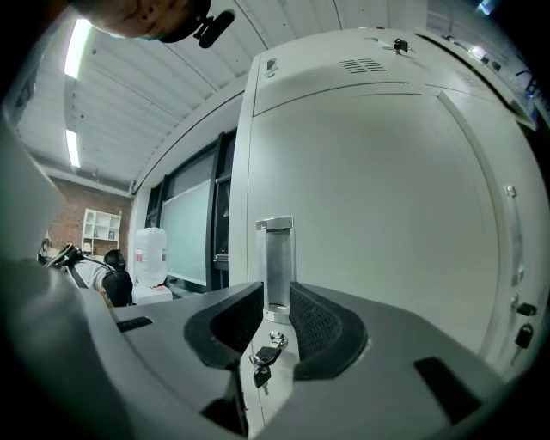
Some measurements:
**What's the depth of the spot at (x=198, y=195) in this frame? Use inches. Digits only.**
57.7

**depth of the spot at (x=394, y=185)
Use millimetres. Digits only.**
97

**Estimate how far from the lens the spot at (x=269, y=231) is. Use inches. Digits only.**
5.0

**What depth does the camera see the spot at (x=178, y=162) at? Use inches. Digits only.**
69.7

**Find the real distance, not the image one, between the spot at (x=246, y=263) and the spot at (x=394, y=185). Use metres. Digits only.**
0.172

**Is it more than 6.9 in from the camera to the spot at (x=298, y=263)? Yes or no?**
No

